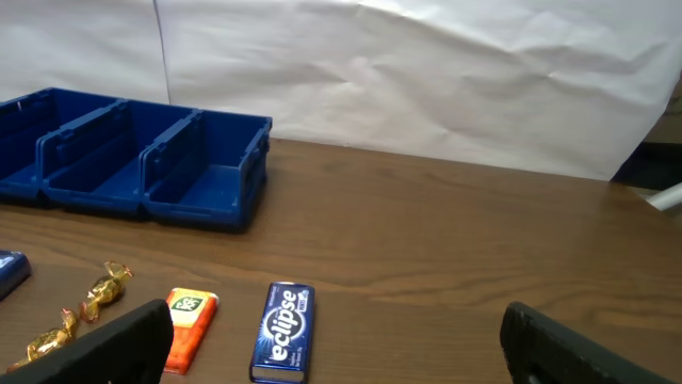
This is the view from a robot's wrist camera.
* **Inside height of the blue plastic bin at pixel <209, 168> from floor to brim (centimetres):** 8.0
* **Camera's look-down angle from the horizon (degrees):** 30
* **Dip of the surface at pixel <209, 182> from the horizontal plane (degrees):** 1
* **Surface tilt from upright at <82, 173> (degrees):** 2
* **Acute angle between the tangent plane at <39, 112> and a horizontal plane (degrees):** 89
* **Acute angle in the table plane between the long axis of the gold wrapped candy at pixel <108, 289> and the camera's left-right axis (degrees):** 76
